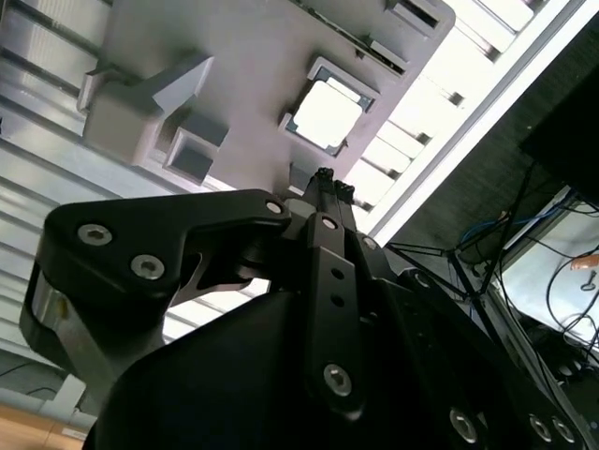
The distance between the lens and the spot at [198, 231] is 4in.
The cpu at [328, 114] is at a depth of 11in.
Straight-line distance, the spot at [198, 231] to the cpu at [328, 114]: 9in.
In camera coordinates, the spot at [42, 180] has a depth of 14in.
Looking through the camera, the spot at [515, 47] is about 11in away.
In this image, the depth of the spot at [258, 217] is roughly 4in.
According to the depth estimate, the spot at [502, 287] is 46in from the camera.
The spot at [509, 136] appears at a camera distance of 46in.
